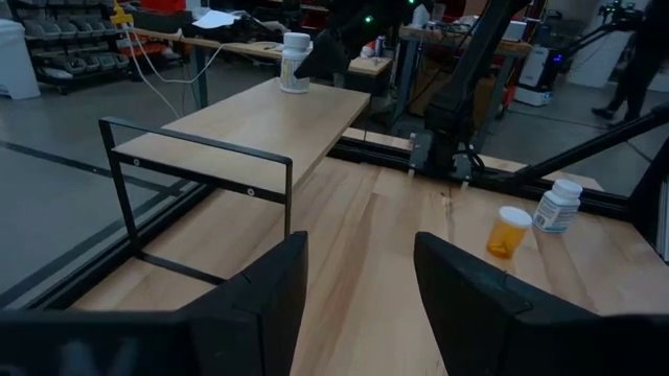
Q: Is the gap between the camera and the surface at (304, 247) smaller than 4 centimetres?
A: No.
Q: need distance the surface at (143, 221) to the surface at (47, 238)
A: 173.9 centimetres.
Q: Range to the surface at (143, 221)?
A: 45.0 centimetres.
